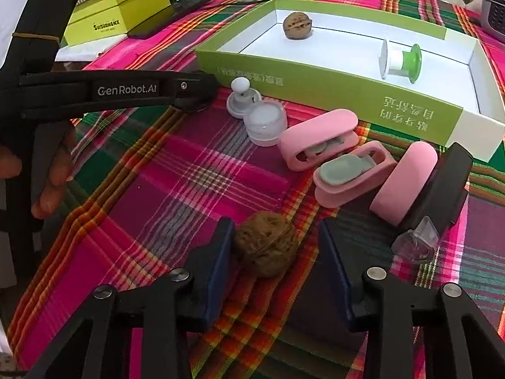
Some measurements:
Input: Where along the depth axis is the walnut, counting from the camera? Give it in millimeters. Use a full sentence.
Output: The range from the camera to the walnut is 104 mm.
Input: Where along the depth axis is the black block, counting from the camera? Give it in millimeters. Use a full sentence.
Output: The range from the camera to the black block is 106 mm.
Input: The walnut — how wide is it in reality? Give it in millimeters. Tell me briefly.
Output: The true width of the walnut is 28 mm.
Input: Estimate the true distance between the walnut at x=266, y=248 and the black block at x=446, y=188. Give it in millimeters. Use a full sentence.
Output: As the crow flies, the walnut to the black block is 89 mm.
